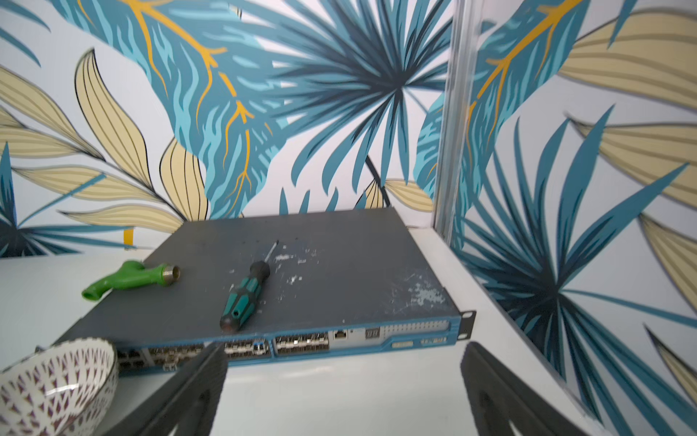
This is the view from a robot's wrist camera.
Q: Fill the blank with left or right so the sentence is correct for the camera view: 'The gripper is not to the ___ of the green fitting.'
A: left
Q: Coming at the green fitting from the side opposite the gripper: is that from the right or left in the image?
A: left
